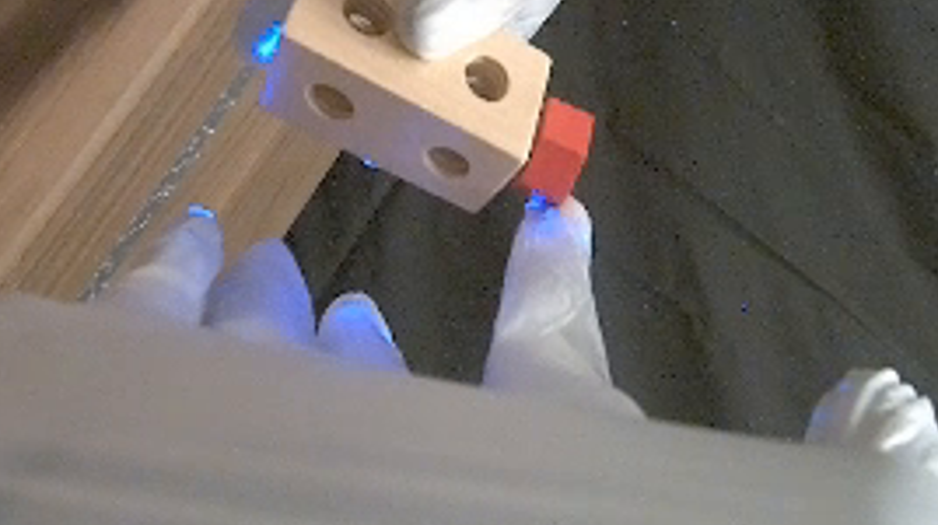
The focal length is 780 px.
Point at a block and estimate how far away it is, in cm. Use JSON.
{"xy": [407, 89], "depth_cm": 18.0}
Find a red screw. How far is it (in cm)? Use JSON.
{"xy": [561, 145], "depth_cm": 18.6}
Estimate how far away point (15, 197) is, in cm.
27.5
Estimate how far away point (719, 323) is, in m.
0.69
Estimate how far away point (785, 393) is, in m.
0.69
